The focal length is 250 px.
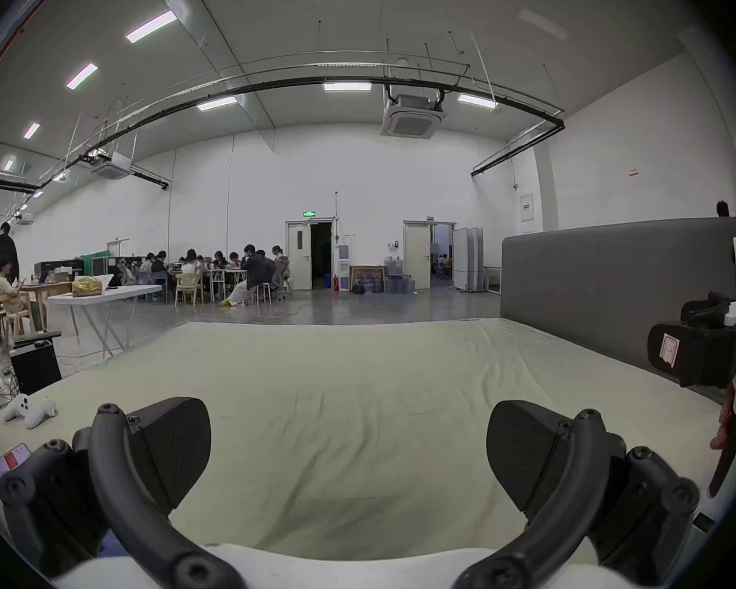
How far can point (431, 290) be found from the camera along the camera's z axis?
7198mm

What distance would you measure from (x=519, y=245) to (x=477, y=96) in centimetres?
373.9

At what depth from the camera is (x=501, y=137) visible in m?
6.844

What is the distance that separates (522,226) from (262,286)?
8225 millimetres

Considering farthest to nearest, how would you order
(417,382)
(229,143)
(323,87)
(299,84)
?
(229,143)
(323,87)
(299,84)
(417,382)

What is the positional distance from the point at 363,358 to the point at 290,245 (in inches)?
267.37

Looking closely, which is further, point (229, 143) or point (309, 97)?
point (229, 143)

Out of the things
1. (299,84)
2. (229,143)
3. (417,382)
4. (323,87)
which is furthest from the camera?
(229,143)

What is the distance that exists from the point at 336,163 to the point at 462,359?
7425mm

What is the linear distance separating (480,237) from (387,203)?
2934 mm

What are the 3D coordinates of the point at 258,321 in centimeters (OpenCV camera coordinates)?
(-166.6, 42.8, 351.2)

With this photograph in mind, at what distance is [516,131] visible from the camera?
617.5 centimetres

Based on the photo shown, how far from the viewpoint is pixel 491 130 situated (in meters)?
6.444

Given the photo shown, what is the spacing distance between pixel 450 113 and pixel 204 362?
8.227m

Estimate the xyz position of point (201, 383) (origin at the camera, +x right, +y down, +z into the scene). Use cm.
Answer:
(-49.5, 27.5, 60.2)

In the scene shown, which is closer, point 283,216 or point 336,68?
point 336,68

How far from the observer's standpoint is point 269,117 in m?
5.705

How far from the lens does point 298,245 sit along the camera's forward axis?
23.239ft

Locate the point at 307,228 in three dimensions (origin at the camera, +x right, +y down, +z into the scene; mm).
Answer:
(-1801, -1979, 7044)

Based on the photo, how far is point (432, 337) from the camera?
1.120 m

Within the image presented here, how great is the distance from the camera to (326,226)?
289.08 inches

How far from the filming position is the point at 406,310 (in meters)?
4.570

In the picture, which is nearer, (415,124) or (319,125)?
(415,124)
